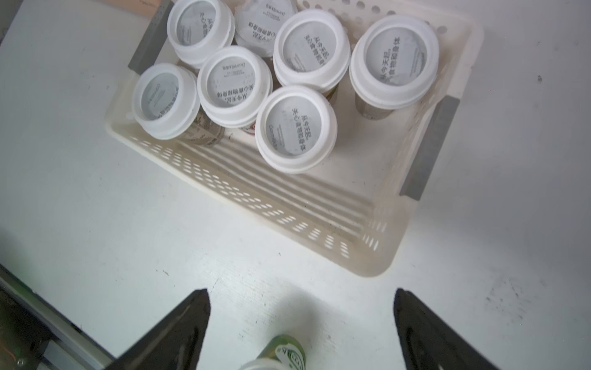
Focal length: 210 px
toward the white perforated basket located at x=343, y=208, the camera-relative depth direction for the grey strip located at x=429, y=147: farther
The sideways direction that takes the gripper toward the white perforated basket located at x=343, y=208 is right.
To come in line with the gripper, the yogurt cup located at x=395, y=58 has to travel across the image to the left.
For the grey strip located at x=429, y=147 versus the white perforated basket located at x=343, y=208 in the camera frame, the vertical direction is up.
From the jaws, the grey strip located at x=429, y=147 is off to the right as seen in the photo.
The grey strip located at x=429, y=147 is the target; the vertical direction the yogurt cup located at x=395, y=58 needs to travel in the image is down.
